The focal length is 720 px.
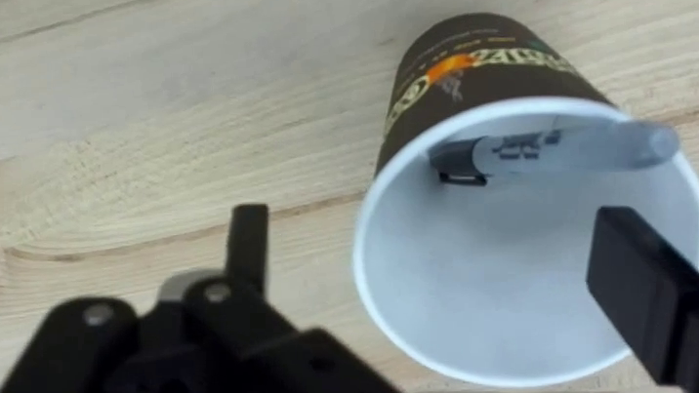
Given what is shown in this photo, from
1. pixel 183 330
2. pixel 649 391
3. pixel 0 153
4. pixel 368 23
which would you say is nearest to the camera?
pixel 183 330

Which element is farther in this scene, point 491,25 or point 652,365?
point 491,25

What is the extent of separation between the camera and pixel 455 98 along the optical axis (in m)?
0.182

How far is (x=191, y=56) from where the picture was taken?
10.74 inches

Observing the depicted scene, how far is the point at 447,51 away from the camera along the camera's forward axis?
0.225m

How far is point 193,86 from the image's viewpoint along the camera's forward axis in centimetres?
28.0

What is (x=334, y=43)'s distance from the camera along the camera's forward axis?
26.9 centimetres

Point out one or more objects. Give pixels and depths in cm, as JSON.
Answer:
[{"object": "marker", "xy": [551, 151], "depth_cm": 18.1}]

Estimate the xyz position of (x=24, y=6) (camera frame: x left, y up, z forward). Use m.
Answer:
(0.124, 0.073, 0.263)

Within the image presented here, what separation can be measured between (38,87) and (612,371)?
0.968 feet

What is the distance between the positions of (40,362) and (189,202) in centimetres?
21.4

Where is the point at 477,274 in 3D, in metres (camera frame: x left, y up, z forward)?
(-0.041, -0.025, 0.236)

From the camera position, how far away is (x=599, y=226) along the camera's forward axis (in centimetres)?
16.4

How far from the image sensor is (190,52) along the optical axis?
0.892 feet

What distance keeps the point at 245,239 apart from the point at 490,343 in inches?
3.92

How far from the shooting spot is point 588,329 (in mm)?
208

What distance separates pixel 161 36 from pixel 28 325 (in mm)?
174

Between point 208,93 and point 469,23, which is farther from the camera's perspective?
point 208,93
